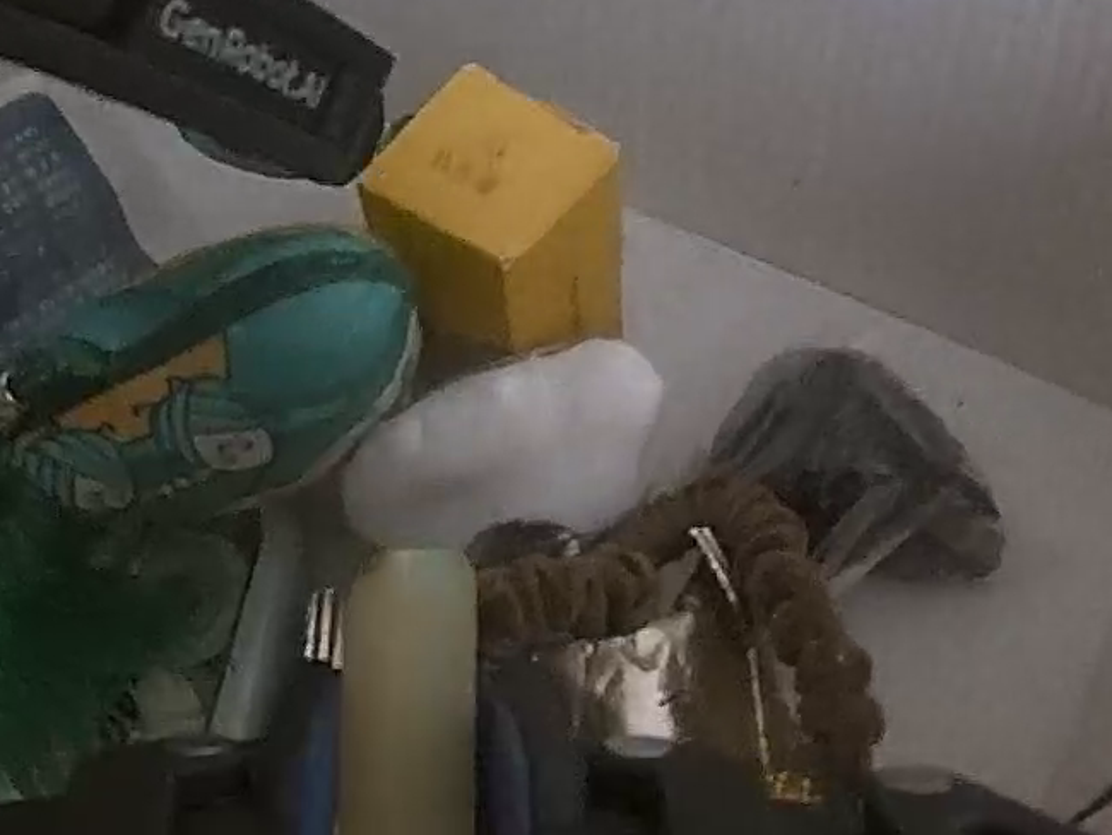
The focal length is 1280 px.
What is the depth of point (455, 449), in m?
0.195
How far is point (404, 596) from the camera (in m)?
0.136
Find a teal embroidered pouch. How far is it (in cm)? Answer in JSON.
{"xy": [204, 389], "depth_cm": 18.4}
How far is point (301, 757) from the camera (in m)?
0.106
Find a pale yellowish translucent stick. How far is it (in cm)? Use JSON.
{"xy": [416, 700], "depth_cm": 12.9}
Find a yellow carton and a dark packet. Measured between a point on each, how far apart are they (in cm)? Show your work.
Yellow carton: at (505, 235), depth ≈ 18.9 cm
Dark packet: at (857, 455), depth ≈ 19.5 cm
Offset across the image ≈ 6.6 cm
Depth offset = 19.5 − 18.9 = 0.6 cm
Total distance = √(offset across the image² + depth offset²) = √(6.6² + 0.6²) = 6.6 cm
